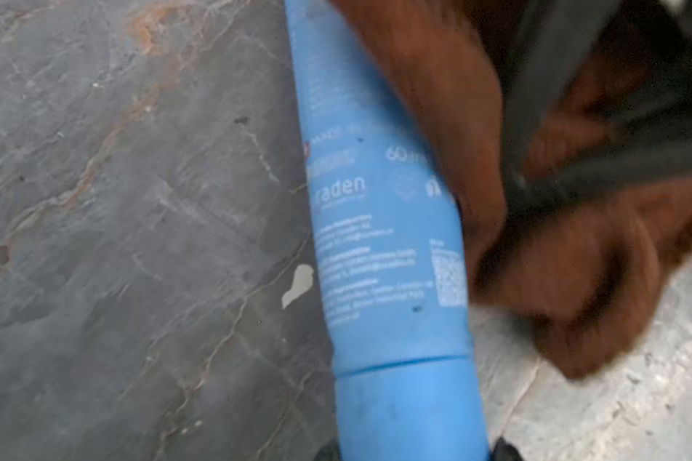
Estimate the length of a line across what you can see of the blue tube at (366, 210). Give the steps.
Actual size: about 3.0 cm
Opposite edges: (312, 217), (453, 199)
Size in the image = sqrt((453 - 312)^2 + (217 - 199)^2) = 142 px
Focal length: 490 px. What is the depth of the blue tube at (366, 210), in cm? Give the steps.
Distance from the camera = focal length * actual size / size in the image = 490 * 3.0 / 142 = 10.4 cm
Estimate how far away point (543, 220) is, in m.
0.12
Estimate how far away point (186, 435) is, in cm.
11.9
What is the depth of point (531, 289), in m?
0.12
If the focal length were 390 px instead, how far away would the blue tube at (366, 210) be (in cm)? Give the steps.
Distance from the camera = focal length * actual size / size in the image = 390 * 3.0 / 142 = 8.2 cm
